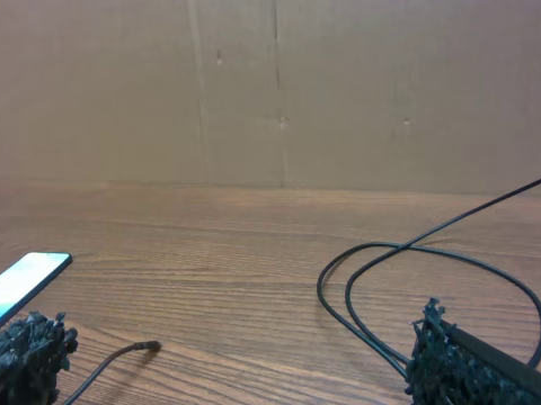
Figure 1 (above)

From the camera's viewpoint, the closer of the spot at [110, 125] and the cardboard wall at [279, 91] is the cardboard wall at [279, 91].
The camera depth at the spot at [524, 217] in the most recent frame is 512 mm.
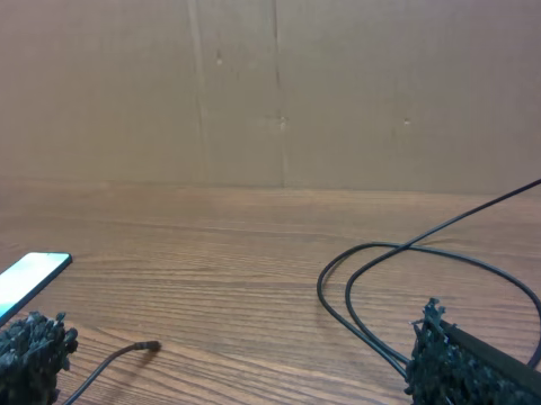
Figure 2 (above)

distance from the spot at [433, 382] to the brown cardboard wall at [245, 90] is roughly 580 mm
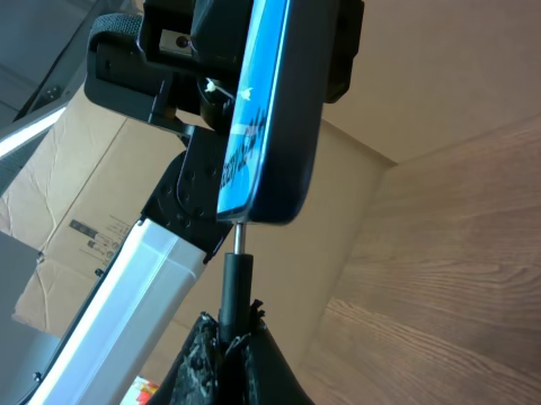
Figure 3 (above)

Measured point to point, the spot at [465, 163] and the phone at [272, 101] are 767 mm apart.
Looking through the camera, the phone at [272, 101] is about 50 mm away.
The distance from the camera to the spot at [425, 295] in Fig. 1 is 385 mm.
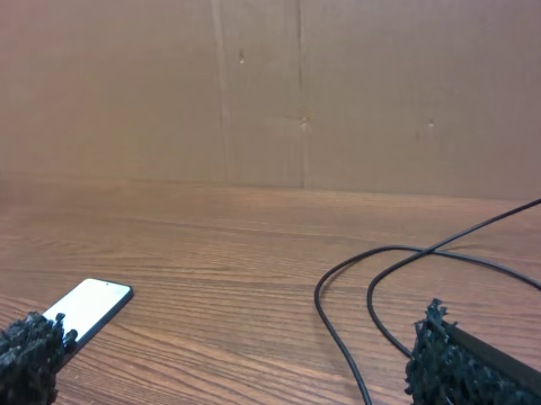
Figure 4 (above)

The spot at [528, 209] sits 537 mm from the camera.
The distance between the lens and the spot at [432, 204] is 572 mm.
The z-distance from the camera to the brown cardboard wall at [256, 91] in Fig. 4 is 623 mm.
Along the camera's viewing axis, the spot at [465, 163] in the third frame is 721 mm out.
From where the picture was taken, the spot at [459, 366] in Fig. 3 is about 506 mm away.
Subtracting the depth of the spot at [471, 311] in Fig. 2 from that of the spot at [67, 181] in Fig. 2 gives 423 mm.
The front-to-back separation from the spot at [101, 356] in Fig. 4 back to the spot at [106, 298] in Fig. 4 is 67 mm.
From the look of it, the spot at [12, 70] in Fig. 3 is 3077 mm from the camera.
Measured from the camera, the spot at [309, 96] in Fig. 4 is 600 mm away.
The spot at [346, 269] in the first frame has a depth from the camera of 432 mm.
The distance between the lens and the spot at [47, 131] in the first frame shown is 764 mm.
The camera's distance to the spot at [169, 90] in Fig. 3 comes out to 237 mm.
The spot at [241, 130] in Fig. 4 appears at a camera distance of 660 mm.
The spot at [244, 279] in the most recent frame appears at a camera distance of 432 mm.
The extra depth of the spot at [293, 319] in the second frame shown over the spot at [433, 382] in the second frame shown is 273 mm.
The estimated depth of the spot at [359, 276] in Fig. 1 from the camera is 419 mm.
